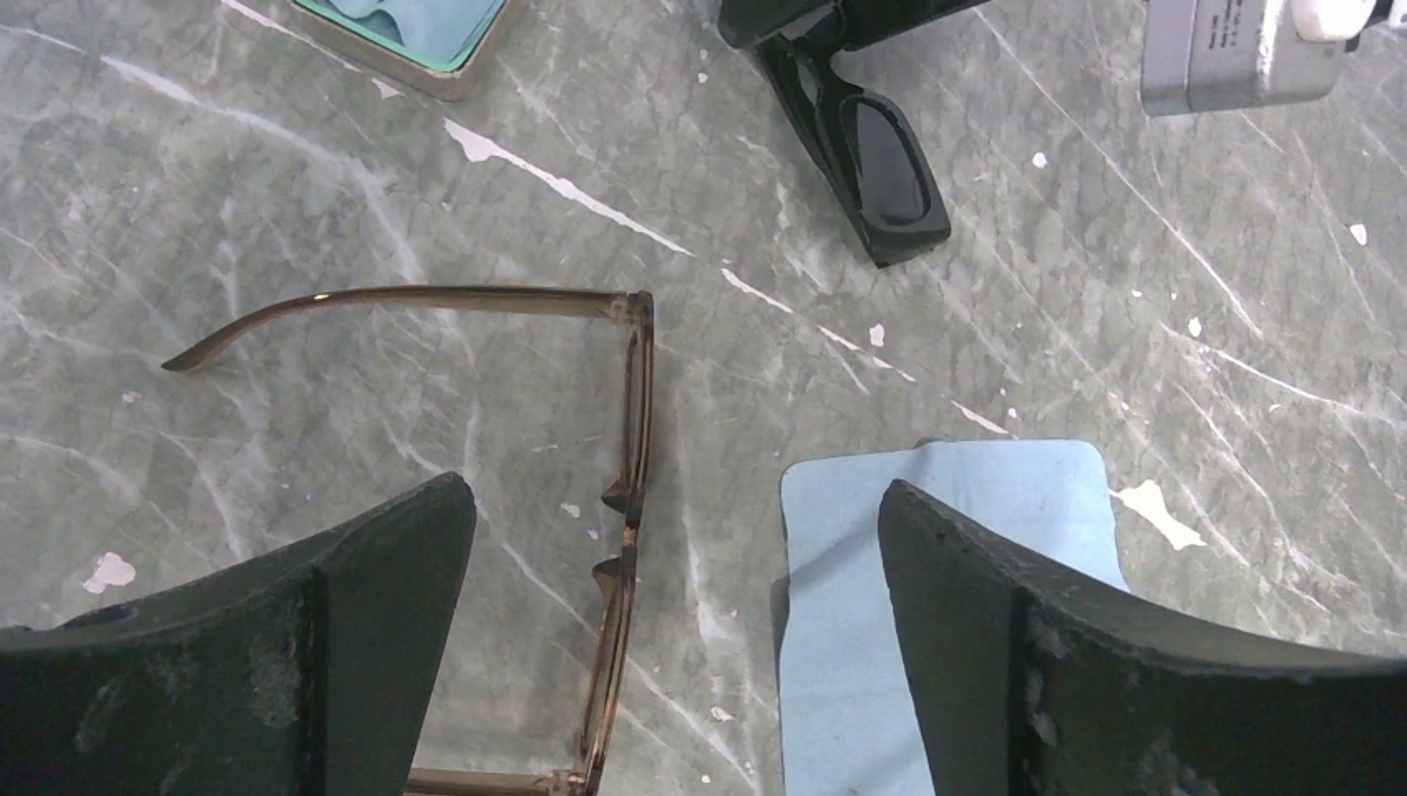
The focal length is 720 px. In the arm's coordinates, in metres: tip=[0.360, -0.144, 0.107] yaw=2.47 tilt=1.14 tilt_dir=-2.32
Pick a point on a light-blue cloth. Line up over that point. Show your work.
Light-blue cloth: at (1027, 485)
Spot straight below the gripper: (637, 521)
Gap right in the picture ≈ 0.146 m
Gap up in the picture ≈ 0.018 m
Picture right, in the arm's axes = (cos(yaw), sin(yaw)) = (cos(2.47), sin(2.47)) = (-0.783, 0.622)
Picture up, in the arm's axes = (-sin(yaw), cos(yaw)) = (-0.622, -0.783)
Move = gap right × picture right + gap up × picture up = 0.146 × (-0.783, 0.622) + 0.018 × (-0.622, -0.783) = (-0.126, 0.077) m
Target = tip + move = (0.360, -0.144) + (-0.126, 0.077) = (0.234, -0.067) m
Length of the move = √((-0.126)² + 0.077²) = 0.148 m
Already lined up (within 0.02 m)? 0.148 ≥ 0.02, so no
